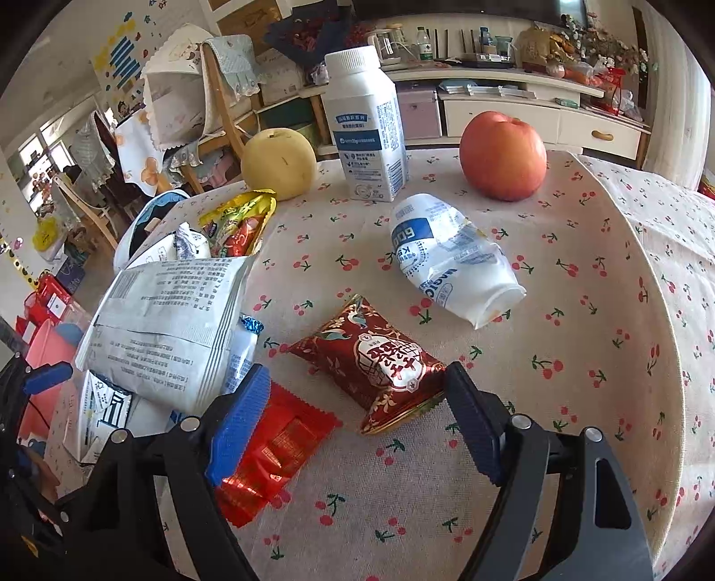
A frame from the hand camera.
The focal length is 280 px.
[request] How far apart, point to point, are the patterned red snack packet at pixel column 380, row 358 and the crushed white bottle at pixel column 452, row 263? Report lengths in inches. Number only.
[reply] 2.6
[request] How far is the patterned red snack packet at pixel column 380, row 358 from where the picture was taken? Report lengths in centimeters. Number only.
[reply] 11.5
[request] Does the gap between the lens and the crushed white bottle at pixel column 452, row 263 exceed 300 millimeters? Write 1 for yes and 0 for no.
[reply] 0
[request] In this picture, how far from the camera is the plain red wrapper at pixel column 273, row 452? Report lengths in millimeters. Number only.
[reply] 106
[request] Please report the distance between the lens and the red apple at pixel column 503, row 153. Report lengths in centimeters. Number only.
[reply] 16.5
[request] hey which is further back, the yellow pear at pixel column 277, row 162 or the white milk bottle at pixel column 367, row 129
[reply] yellow pear
